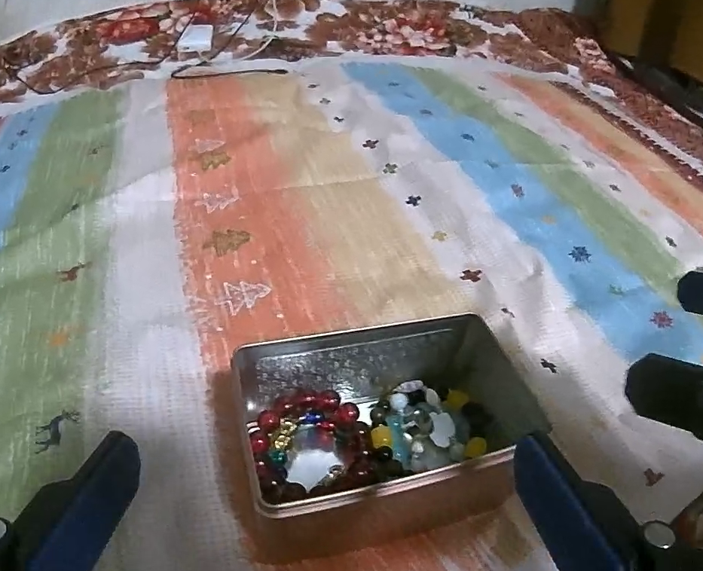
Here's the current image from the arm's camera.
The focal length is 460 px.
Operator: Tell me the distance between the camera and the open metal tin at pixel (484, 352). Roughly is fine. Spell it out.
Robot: twenty-six centimetres
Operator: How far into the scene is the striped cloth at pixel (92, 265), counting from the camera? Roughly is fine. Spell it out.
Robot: thirty-five centimetres
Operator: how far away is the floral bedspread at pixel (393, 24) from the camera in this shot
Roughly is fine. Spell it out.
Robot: ninety-six centimetres
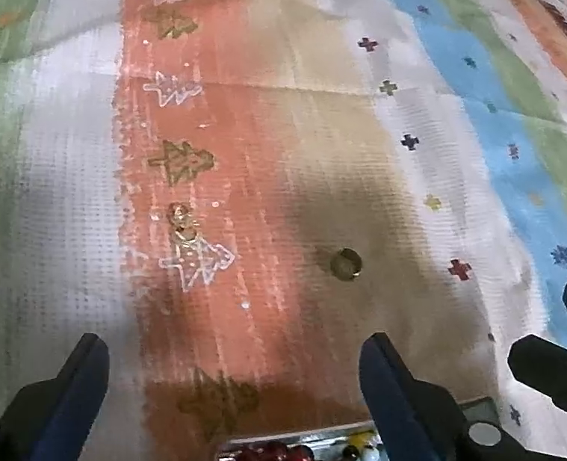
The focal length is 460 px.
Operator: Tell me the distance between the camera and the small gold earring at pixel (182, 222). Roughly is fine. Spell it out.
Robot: twenty-seven centimetres
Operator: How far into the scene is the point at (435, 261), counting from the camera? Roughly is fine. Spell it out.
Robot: thirty-two centimetres
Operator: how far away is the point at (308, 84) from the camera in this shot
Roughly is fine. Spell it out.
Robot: thirty-seven centimetres
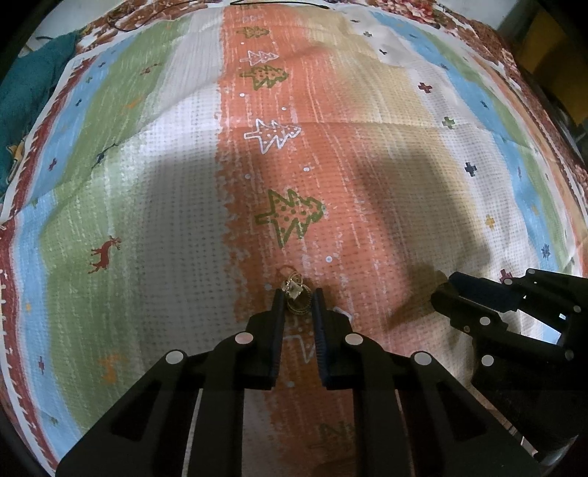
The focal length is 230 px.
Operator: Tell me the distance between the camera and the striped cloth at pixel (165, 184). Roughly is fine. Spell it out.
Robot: fourteen centimetres
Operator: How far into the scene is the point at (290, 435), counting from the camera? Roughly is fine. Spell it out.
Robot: ten centimetres
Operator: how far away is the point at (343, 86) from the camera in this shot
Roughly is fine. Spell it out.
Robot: eighteen centimetres
